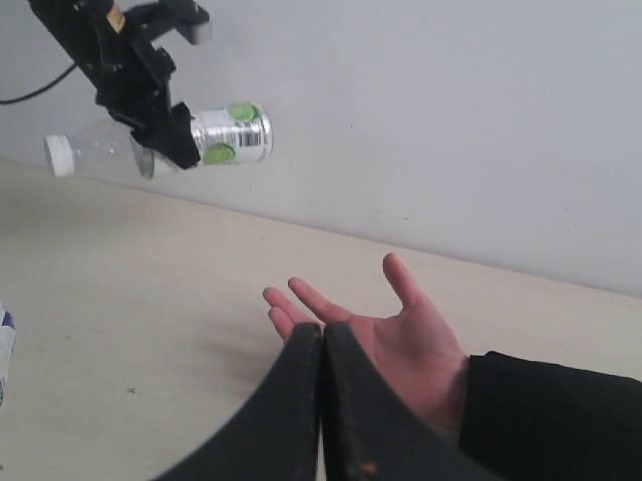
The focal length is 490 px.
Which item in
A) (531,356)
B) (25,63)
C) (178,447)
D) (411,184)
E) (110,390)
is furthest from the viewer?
(25,63)

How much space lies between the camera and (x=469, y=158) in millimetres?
660

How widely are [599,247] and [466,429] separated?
45.9cm

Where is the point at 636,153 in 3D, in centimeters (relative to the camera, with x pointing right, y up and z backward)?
(37.5, 8.0, -59.0)

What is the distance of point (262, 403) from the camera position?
0.081m

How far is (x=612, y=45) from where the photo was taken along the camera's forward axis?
549 mm

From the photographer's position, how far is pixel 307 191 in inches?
30.18

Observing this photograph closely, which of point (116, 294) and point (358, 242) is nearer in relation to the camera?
point (116, 294)

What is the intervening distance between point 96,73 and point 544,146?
0.511 metres

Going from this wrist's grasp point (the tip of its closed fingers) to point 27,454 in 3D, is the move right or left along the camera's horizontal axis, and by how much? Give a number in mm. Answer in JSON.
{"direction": "left", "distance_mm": 223}

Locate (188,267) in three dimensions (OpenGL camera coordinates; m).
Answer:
(-0.171, -0.059, -0.645)

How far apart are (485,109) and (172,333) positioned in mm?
458

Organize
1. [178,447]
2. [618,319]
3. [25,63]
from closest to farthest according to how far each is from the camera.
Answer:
[178,447] < [618,319] < [25,63]

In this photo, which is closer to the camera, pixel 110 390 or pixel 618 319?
pixel 110 390

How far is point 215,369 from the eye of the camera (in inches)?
18.85

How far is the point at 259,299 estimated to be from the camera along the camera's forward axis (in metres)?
0.590

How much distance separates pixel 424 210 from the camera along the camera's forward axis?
71.6 centimetres

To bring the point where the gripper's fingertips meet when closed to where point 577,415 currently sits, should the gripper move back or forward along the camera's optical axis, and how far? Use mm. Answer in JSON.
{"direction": "forward", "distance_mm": 167}

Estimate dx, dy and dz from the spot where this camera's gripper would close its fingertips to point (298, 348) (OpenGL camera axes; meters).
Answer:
(-0.004, 0.006, 0.020)

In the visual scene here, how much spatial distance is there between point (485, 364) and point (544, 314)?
1.070 feet

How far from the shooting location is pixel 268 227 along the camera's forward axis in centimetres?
77.1

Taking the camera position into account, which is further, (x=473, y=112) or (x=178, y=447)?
(x=473, y=112)

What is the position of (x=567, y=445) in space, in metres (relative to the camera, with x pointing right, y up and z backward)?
(0.140, -0.127, -0.282)

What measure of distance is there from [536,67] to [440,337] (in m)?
0.390

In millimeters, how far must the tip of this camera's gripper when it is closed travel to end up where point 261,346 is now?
410

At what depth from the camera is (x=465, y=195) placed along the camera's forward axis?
68.5cm

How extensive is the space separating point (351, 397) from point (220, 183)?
75.6 centimetres
